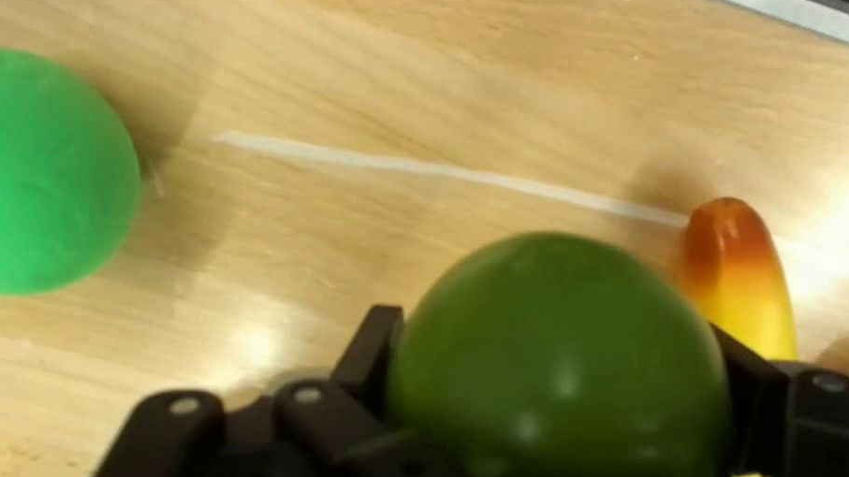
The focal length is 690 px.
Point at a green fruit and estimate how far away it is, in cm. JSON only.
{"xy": [557, 372], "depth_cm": 11.0}
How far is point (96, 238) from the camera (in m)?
0.17
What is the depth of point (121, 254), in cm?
21.5
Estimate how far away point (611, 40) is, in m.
0.18
